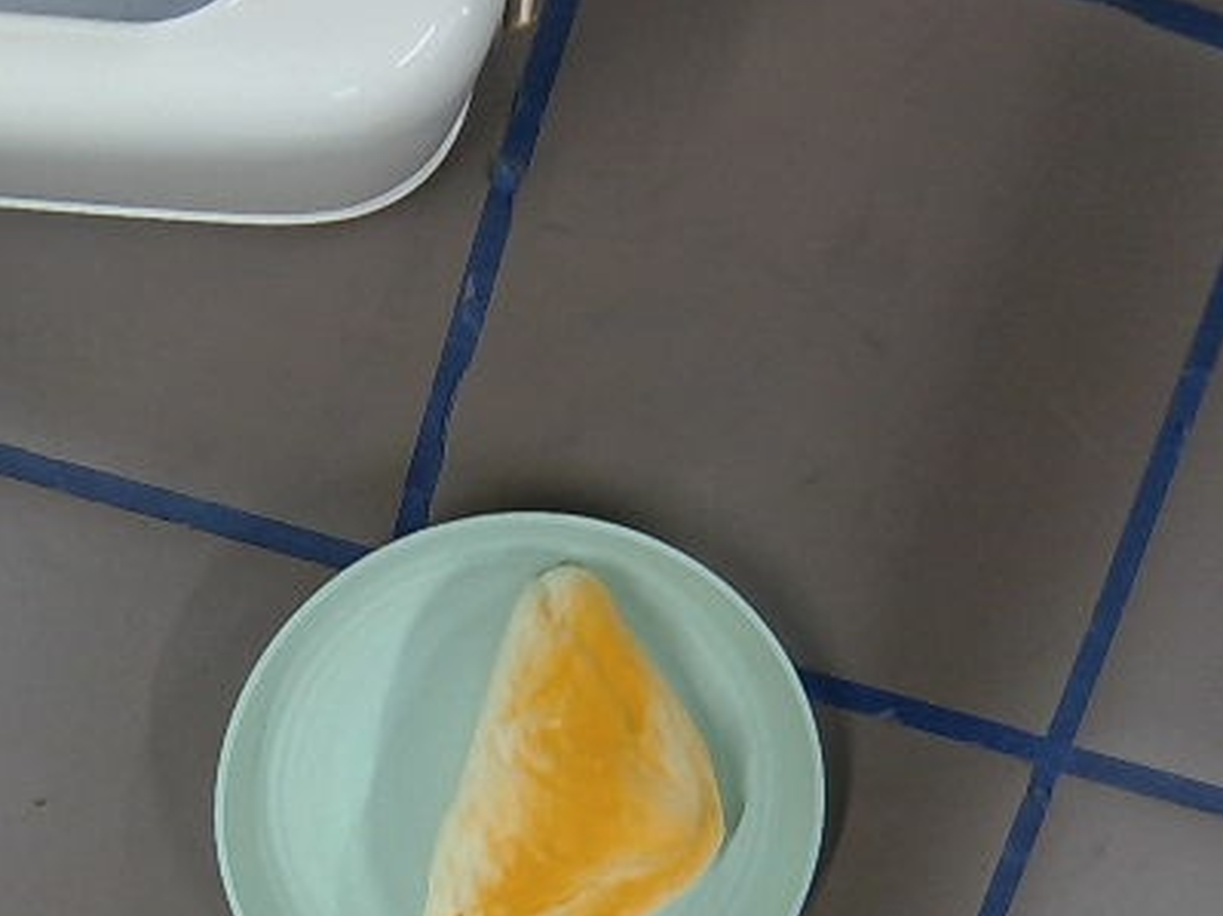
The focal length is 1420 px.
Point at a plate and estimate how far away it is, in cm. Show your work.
Pixel: (350, 724)
Edges: (216, 804), (822, 804)
Apparent size = 822 - 216 = 606 px
Actual size ≈ 20.2 cm
Depth = focal length × actual size / apparent size = 1420 × 20.2 / 606 = 47.3 cm
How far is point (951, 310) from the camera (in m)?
0.464
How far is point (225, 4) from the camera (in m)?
0.286
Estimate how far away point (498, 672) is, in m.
0.457
